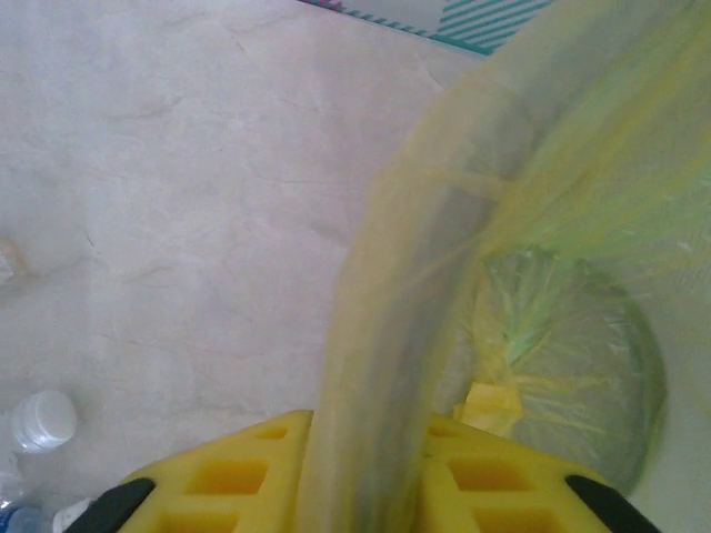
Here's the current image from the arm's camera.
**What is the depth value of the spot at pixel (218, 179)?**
13.9 inches

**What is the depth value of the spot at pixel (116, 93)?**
14.3 inches

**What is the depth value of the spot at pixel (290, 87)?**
14.3 inches

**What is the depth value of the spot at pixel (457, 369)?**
13.3 inches

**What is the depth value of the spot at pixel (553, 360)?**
13.4 inches

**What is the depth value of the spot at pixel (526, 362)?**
13.3 inches

